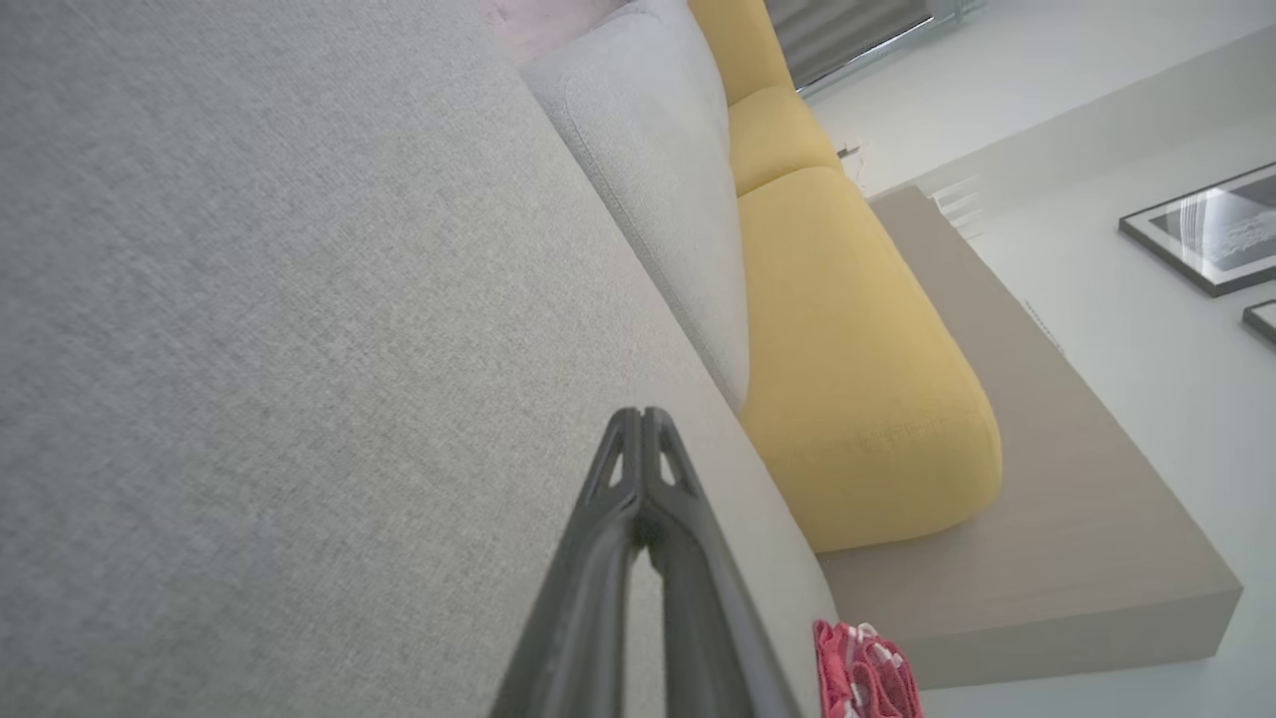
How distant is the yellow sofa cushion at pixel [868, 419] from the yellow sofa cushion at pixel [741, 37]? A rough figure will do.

about 242 cm

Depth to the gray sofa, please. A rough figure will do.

about 15 cm

